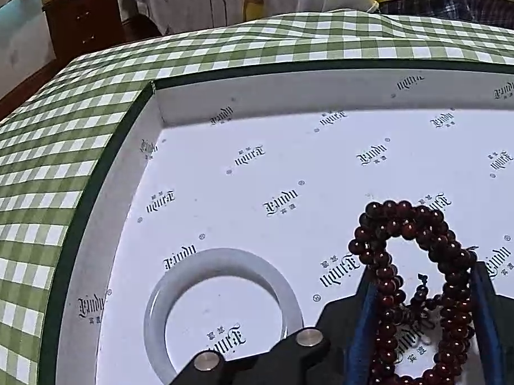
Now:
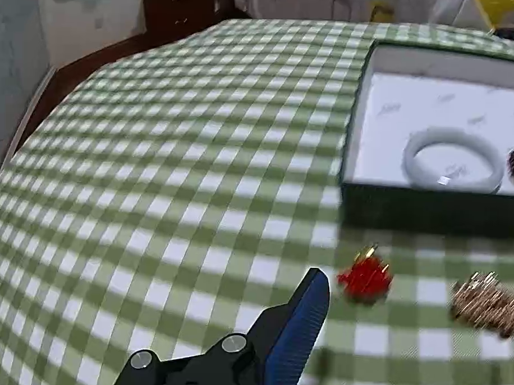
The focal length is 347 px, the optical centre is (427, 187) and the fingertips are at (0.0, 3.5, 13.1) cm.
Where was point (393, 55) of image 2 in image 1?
[180, 98]
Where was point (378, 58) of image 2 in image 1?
[160, 105]
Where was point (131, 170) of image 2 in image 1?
out of view
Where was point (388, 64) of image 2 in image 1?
[175, 113]
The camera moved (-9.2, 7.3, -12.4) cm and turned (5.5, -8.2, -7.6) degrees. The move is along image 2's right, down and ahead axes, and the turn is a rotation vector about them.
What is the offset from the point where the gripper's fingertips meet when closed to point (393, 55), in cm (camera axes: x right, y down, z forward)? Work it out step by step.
In image 1: (180, 98)
Lens distortion: too large to triangulate
Depth: about 32.9 cm
Right of the camera: about -3.5 cm
Down from the camera: about -13.2 cm
From the fingertips = (right, down, depth) - fingertips = (-3.5, -13.2, 32.9) - (0.0, 3.5, 13.1) = (-3.5, -16.7, 19.8) cm
Between the fingers? no
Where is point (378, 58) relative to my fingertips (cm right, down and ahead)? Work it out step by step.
In image 1: (160, 105)
Lens distortion: too large to triangulate
Depth: about 32.8 cm
Right of the camera: about -4.9 cm
Down from the camera: about -12.9 cm
From the fingertips = (right, down, depth) - fingertips = (-4.9, -12.9, 32.8) - (0.0, 3.5, 13.1) = (-4.9, -16.4, 19.7) cm
Between the fingers? no
